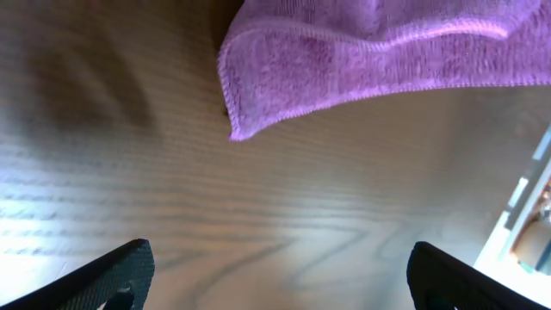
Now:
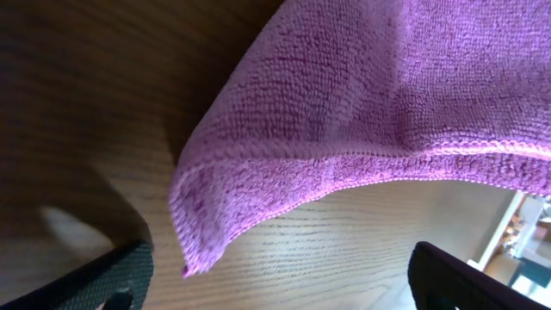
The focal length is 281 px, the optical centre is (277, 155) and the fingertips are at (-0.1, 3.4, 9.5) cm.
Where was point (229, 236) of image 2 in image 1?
[258, 124]
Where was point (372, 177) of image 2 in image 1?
[372, 91]
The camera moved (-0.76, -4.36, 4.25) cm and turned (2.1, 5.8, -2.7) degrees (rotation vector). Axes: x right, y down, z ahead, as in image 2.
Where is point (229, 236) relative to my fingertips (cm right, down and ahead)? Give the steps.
Same point in image 1: (258, 124)
Lens distortion: small
Corrected for the turn = (258, 124) rotated by (-2.1, -5.8, 2.7) degrees = (231, 133)
Disparity in y = 133 − 236 = -103 px
Pixels from centre = 133 − 155 = -22 px
Depth = (focal length × move down − pixels from centre × move ahead) ÷ disparity = (281 × (-4.36) − (-22) × 4.25) ÷ (-103) = (-1225.16 − (-93.5)) ÷ (-103) = -1131.66 ÷ (-103) = 11.0 cm
Right of the camera = (x − centre x) × depth ÷ focal length = (229 − 277) × 11.0 ÷ 281 = -1.9 cm
Down from the camera = (y − centre y) × depth ÷ focal length = (236 − 155) × 11.0 ÷ 281 = 3.2 cm
Offset = (right, down, depth) − fingertips = (-1.9, 3.2, 11.0) − (-0.1, 3.4, 9.5) = (-1.8, -0.2, 1.5) cm
Would the fingertips close on that exact spot? maybe
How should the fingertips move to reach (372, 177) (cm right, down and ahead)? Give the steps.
Same point in image 1: (372, 91)
Lens distortion: small
Corrected for the turn = (372, 91) rotated by (-2.1, -5.8, 2.7) degrees = (343, 107)
Disparity in y = 107 − 177 = -70 px
Pixels from centre = 107 − 155 = -48 px
Depth = (focal length × move down − pixels from centre × move ahead) ÷ disparity = (281 × (-4.36) − (-48) × 4.25) ÷ (-70) = (-1225.16 − (-204)) ÷ (-70) = -1021.16 ÷ (-70) = 14.6 cm
Right of the camera = (x − centre x) × depth ÷ focal length = (372 − 277) × 14.6 ÷ 281 = 4.9 cm
Down from the camera = (y − centre y) × depth ÷ focal length = (177 − 155) × 14.6 ÷ 281 = 1.1 cm
Offset = (right, down, depth) − fingertips = (4.9, 1.1, 14.6) − (-0.1, 3.4, 9.5) = (5.0, -2.3, 5.1) cm
Would the fingertips close on that exact spot? no
